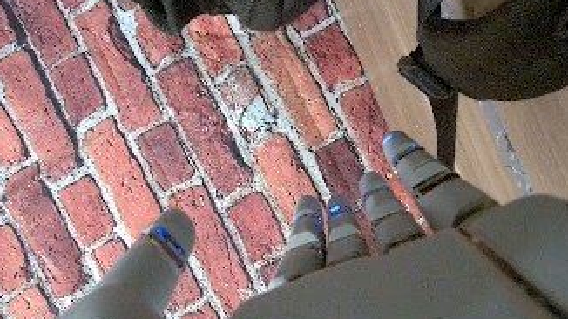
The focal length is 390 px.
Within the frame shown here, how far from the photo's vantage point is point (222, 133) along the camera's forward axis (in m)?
0.555

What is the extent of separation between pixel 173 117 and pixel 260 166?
0.141m

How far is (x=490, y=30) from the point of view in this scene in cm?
14.4

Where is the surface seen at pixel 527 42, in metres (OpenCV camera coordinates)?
(0.083, -0.037, 0.132)

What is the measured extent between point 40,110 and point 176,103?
20.1cm

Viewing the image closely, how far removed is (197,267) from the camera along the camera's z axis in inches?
21.86

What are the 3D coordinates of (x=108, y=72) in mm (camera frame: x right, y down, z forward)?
(-254, -116, 570)

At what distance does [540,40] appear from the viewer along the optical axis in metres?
0.128

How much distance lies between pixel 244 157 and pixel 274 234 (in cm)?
10.8

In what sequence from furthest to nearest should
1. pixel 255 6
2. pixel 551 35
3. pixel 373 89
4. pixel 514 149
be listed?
pixel 373 89, pixel 514 149, pixel 255 6, pixel 551 35

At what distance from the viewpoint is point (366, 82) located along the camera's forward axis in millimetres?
551

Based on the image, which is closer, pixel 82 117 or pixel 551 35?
pixel 551 35

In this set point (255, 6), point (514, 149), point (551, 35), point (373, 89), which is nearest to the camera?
point (551, 35)

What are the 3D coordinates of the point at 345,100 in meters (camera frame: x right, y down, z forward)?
(0.089, -0.077, 0.549)

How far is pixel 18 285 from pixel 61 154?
0.602 feet

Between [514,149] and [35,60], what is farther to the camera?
[35,60]

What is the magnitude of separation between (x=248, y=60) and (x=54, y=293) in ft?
1.366

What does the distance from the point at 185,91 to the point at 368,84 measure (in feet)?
0.859

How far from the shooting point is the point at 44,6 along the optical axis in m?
0.578

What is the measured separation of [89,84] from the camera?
22.48 inches

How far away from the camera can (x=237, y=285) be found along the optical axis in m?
0.551

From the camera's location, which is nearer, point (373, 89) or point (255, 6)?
point (255, 6)

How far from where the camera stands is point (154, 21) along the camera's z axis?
0.623 ft
